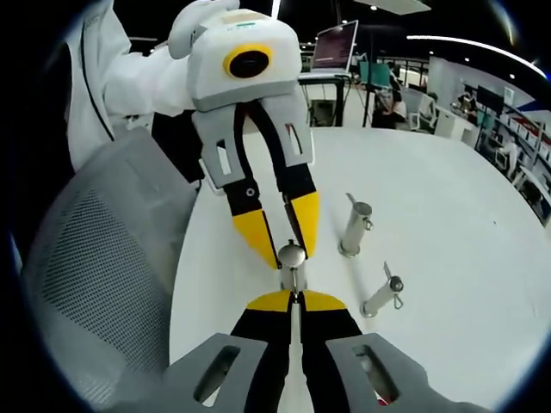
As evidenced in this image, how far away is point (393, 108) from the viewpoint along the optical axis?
1729 mm

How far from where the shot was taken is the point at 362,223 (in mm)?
157

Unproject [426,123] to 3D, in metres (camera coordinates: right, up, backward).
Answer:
(2.449, 1.527, -2.209)

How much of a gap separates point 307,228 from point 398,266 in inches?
5.28

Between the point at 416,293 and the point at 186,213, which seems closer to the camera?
the point at 416,293

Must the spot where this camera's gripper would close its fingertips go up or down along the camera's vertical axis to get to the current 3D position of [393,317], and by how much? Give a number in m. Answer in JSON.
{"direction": "down", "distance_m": 0.043}

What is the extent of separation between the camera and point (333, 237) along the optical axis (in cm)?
21.5

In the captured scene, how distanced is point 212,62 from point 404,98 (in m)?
2.504

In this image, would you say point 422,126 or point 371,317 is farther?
point 422,126

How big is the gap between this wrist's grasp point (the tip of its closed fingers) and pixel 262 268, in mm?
71

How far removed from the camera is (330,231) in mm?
223

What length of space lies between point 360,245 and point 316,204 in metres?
0.112

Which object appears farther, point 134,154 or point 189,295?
point 134,154

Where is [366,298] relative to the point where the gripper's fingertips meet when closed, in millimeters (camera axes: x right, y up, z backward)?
(76, -26, -29)

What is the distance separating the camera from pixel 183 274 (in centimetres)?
18.3

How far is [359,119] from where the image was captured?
5.975ft

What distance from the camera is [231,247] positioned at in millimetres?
212

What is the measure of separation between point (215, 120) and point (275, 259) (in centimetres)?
10.8

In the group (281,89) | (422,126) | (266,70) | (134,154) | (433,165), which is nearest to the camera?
(266,70)

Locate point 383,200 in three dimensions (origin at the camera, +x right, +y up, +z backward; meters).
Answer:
(0.154, 0.016, -0.260)

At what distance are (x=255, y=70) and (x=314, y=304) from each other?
0.136m

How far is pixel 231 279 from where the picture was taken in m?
0.180

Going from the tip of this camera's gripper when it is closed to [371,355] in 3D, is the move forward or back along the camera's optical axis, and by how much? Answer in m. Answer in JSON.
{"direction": "back", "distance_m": 0.082}

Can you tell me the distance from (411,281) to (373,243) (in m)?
0.068

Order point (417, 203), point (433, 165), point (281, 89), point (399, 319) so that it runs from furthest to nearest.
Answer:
point (433, 165) > point (417, 203) > point (399, 319) > point (281, 89)

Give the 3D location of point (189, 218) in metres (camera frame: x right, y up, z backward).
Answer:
(-0.157, -0.012, -0.271)

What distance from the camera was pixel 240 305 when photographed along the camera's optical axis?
0.521 ft
